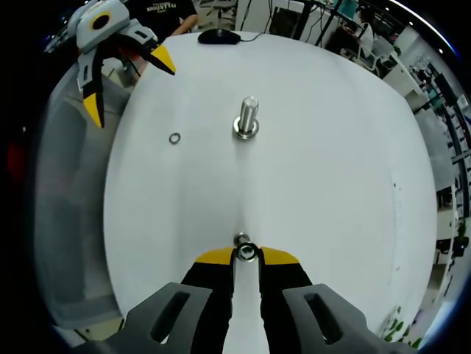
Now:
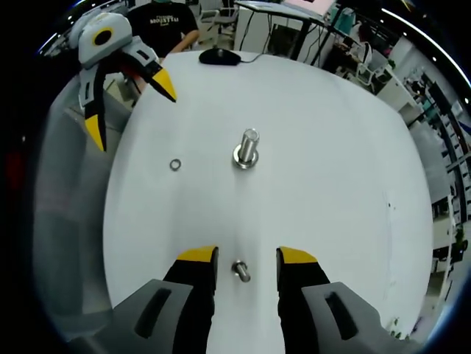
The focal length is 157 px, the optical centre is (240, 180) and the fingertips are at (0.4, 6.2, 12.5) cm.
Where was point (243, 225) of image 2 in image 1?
[245, 198]
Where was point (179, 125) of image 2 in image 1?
[179, 101]
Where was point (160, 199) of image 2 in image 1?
[160, 173]
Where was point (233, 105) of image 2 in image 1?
[233, 79]
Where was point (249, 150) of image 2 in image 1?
[248, 118]
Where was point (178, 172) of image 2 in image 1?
[177, 145]
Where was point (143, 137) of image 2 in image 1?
[143, 115]
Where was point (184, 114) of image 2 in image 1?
[183, 91]
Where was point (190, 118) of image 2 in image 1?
[189, 93]
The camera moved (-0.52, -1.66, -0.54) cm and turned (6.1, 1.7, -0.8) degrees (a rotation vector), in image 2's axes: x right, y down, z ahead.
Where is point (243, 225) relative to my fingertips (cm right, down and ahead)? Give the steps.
In image 1: (245, 198)
Lens distortion: too large to triangulate
Estimated depth ≈ 20.2 cm
Right of the camera = (x − centre x) × depth ÷ focal length = (243 − 240) × 20.2 ÷ 157 = 0.4 cm
Down from the camera = (y − centre y) × depth ÷ focal length = (225 − 180) × 20.2 ÷ 157 = 5.8 cm
Offset = (right, down, depth) − fingertips = (0.4, 5.8, 20.2) − (0.4, 6.2, 12.5) = (0.0, -0.4, 7.7) cm
Between the fingers? no
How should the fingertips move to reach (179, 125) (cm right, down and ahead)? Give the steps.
In image 1: (179, 101)
Lens distortion: too large to triangulate
Estimated depth ≈ 24.1 cm
Right of the camera ≈ -10.4 cm
Down from the camera ≈ -9.3 cm
Offset = (right, down, depth) − fingertips = (-10.4, -9.3, 24.1) − (0.4, 6.2, 12.5) = (-10.8, -15.5, 11.6) cm
Between the fingers? no
